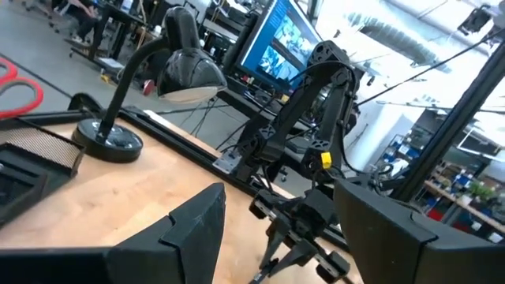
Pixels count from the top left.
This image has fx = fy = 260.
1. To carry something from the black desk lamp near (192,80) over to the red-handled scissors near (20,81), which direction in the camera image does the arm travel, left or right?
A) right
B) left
B)
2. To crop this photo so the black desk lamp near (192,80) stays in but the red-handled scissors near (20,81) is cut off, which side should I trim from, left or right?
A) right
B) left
B)
